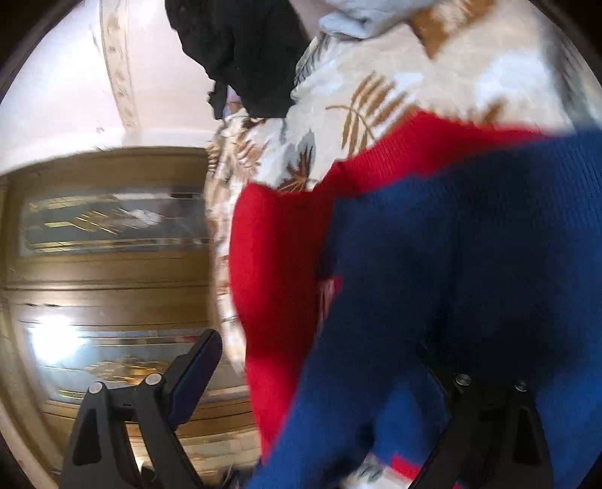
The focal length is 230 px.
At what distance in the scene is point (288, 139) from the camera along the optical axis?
308 millimetres

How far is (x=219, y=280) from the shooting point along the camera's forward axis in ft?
2.28

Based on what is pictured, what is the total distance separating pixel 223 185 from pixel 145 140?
0.80 m

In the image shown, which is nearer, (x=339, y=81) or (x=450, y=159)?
(x=450, y=159)

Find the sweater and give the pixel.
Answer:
(452, 245)

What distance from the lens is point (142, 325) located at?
3.272ft

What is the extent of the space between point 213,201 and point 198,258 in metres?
0.53

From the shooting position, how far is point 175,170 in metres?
1.04

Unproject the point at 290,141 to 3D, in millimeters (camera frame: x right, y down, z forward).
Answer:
(-22, -179, 300)

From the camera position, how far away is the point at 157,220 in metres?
1.01

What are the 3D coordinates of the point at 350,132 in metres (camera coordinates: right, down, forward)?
(0.045, -0.130, 0.198)

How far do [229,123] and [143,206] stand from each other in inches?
33.43

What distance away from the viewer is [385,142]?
14.1 centimetres

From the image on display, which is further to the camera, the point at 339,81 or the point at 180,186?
the point at 180,186

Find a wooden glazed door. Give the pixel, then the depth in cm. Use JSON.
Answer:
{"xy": [113, 263], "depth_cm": 89.4}

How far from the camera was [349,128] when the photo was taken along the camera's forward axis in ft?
0.65

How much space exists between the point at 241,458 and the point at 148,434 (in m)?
1.81

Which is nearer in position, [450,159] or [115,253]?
[450,159]

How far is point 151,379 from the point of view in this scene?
0.210 feet
